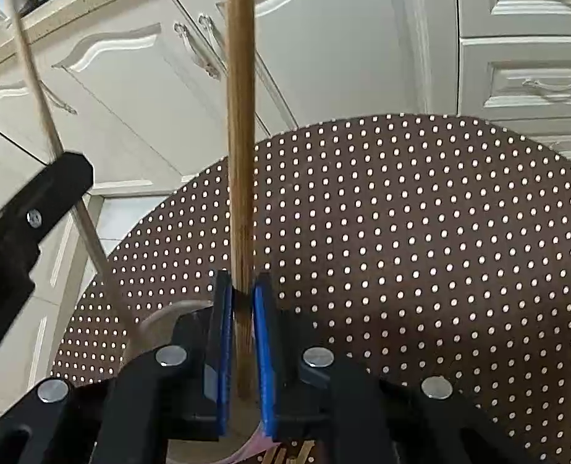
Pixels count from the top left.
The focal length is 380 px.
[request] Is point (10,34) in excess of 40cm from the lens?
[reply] Yes
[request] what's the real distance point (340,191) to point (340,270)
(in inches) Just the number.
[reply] 2.4
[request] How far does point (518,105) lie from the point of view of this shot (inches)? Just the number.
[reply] 23.6
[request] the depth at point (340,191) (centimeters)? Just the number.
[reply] 28.5
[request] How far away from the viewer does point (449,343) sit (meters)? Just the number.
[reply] 0.220
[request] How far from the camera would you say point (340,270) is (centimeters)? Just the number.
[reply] 26.1
